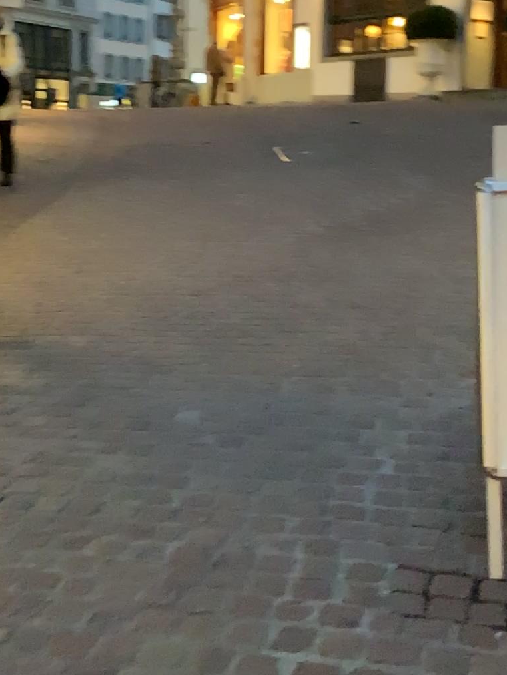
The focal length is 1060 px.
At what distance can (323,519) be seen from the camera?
2.95 m

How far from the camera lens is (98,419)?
376 centimetres

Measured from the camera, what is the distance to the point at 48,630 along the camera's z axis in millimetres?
2486

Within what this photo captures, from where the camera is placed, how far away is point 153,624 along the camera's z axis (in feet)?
8.17

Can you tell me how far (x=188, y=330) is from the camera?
480 centimetres

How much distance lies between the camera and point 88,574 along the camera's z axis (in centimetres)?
273

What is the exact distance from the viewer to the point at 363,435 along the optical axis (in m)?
3.50

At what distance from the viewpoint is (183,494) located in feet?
10.3
